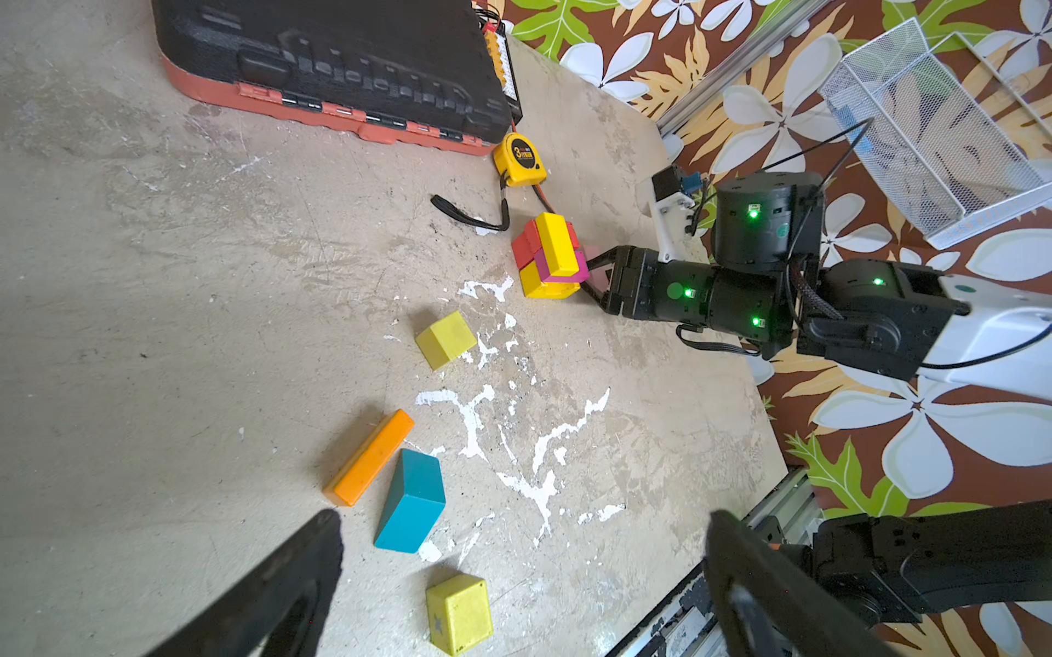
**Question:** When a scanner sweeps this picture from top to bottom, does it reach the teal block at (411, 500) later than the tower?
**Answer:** yes

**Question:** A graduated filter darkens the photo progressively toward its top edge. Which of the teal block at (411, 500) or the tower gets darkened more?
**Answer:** the tower

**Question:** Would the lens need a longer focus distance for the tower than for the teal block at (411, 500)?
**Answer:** yes

